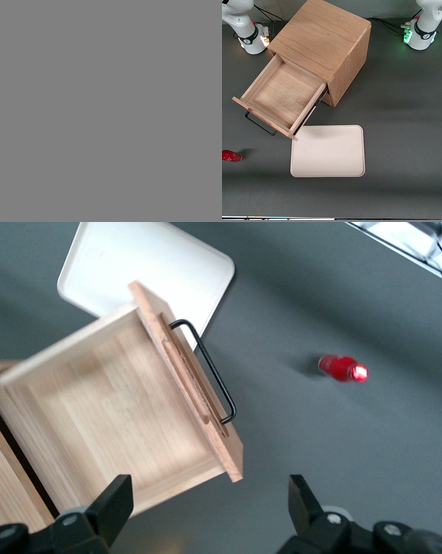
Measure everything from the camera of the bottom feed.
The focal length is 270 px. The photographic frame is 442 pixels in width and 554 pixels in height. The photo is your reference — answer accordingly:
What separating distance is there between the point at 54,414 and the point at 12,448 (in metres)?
0.097

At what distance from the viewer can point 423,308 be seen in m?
0.591

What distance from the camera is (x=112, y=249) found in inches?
25.07

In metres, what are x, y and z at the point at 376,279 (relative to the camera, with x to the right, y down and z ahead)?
(0.342, -0.245, 0.592)

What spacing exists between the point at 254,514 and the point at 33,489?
517 millimetres

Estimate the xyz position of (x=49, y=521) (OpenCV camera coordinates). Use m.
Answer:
(-0.250, 0.192, 0.378)

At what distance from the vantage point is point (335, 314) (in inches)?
24.09

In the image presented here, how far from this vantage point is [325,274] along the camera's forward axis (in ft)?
1.974

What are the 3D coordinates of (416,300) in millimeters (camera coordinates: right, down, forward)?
(431, -198, 590)

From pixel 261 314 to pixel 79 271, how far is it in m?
0.460

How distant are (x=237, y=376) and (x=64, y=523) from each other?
1.882 feet

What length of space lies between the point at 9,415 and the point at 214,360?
1.357 feet

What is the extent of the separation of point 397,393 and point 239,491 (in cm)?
45.7

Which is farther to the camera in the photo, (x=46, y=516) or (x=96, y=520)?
(x=46, y=516)

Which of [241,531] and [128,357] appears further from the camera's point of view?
[241,531]

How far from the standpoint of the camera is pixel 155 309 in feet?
1.216

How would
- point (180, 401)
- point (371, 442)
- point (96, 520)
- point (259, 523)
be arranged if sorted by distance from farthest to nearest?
1. point (259, 523)
2. point (371, 442)
3. point (180, 401)
4. point (96, 520)

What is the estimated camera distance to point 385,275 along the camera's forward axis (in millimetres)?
589

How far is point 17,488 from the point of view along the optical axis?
0.364 meters

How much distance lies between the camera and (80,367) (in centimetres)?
46.9

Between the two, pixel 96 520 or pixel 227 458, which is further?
pixel 227 458

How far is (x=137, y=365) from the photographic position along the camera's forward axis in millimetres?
462

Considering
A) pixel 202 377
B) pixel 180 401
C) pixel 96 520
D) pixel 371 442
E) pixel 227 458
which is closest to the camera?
pixel 96 520
